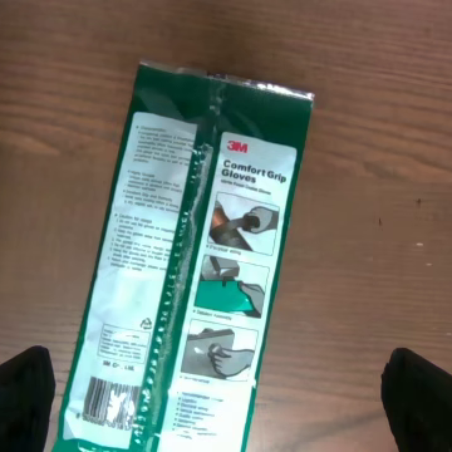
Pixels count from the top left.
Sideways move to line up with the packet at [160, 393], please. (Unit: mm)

Approximately 41 millimetres left.

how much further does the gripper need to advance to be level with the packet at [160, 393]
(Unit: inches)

Around 5.7 inches forward.

